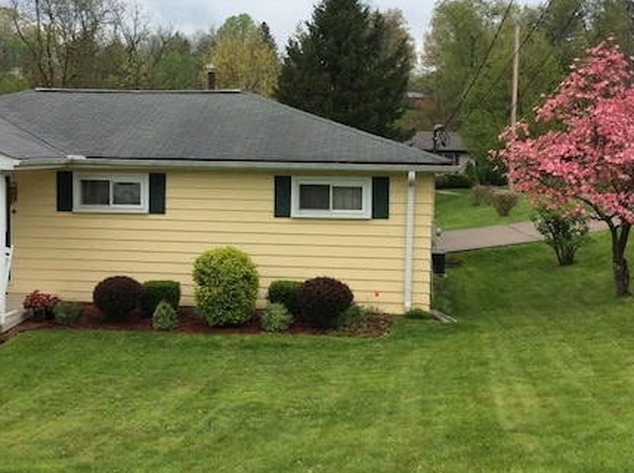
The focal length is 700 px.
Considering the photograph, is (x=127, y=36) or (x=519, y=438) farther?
(x=127, y=36)

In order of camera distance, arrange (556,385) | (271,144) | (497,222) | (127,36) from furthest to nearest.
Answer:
(127,36) > (497,222) > (271,144) > (556,385)

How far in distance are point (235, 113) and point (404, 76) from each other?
69.4 feet

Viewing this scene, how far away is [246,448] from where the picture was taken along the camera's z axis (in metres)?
5.57

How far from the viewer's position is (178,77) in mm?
46561

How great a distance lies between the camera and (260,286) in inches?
453

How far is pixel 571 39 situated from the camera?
51.0 m

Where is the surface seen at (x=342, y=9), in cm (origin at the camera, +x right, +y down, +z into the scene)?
(115, -1044, 3200)

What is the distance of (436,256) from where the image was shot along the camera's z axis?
53.1 feet

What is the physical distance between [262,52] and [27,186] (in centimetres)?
2856

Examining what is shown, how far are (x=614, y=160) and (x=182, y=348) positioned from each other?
24.6 feet

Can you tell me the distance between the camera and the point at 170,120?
1292cm

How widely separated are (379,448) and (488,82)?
32.3 metres

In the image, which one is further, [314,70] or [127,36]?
[127,36]

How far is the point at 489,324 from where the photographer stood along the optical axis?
1149 centimetres

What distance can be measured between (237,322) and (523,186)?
19.8ft

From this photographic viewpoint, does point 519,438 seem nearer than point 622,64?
Yes

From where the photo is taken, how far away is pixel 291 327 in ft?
35.6

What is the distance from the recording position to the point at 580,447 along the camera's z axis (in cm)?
524

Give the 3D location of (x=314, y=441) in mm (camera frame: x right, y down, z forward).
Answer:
(-31, 1631, 5683)

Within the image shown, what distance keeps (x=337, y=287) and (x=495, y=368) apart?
10.1 ft

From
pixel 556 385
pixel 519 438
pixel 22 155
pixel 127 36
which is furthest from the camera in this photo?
pixel 127 36

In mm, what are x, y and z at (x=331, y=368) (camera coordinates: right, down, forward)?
(169, 1596, 8592)
